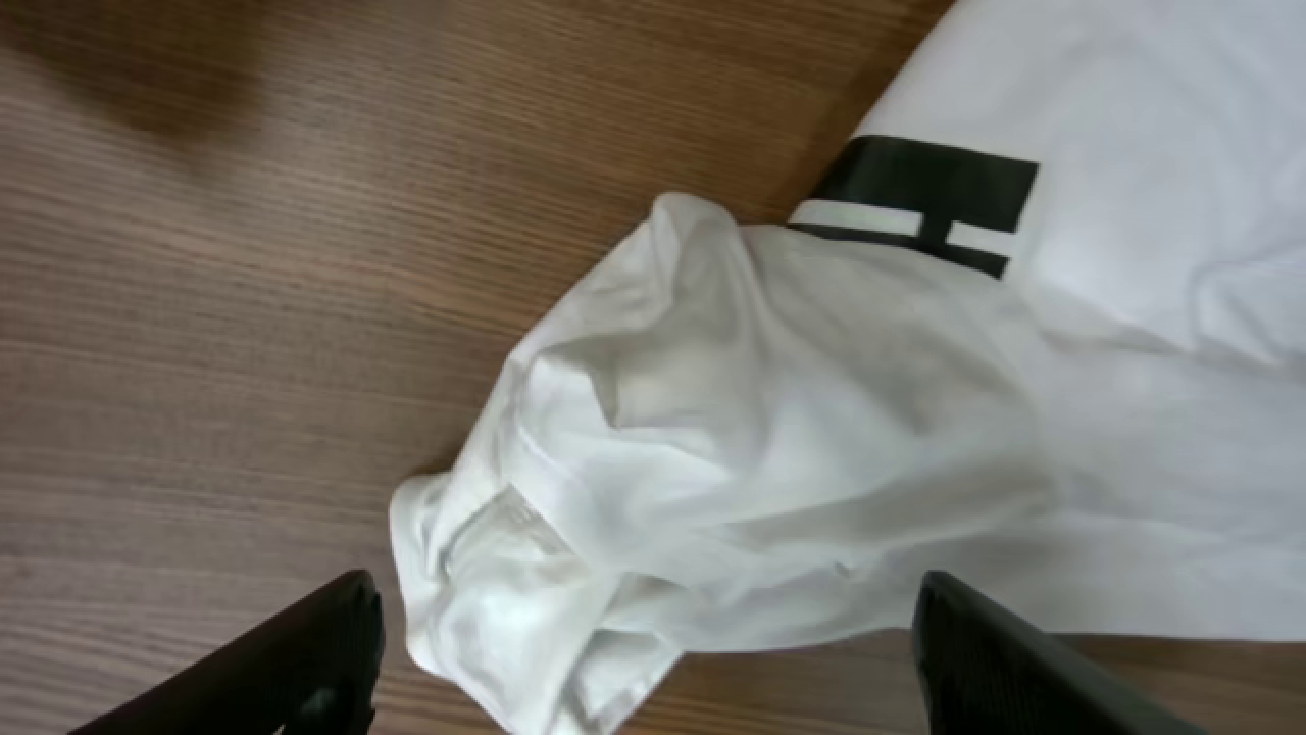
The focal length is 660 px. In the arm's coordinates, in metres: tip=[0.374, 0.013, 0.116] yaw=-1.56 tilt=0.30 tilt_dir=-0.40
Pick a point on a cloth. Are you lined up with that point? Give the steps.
Cloth: pixel (805, 417)
Where the gripper would land: (613, 441)
Error right in the image ≈ 0.054 m
Error up in the image ≈ 0.003 m
Image right, in the arm's axes = (cos(yaw), sin(yaw)) = (cos(-1.56), sin(-1.56)) = (0.011, -1.000)
Image up, in the arm's axes = (-sin(yaw), cos(yaw)) = (1.000, 0.011)
Move = error right × image right + error up × image up = 0.054 × (0.011, -1.000) + 0.003 × (1.000, 0.011) = (0.004, -0.054) m
Target = tip + move = (0.374, 0.013) + (0.004, -0.054) = (0.378, -0.041) m
Distance to move = √(0.004² + (-0.054)²) = 0.054 m
Lined up (within 0.02 m)? 0.054 ≥ 0.02, so no
